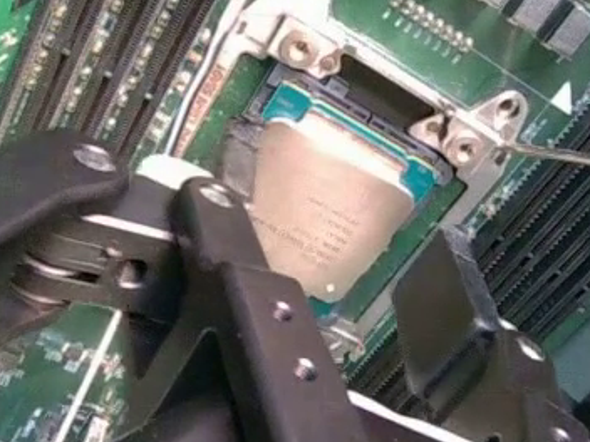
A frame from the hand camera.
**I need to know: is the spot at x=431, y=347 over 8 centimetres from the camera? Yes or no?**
yes

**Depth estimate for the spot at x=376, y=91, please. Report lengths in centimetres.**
approximately 15.6 centimetres

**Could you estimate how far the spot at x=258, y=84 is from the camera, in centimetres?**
approximately 15.7 centimetres

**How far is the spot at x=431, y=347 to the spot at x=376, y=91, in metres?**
approximately 0.062 metres

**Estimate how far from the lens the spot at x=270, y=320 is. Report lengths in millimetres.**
approximately 81 millimetres

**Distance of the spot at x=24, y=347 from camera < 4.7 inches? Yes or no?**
no

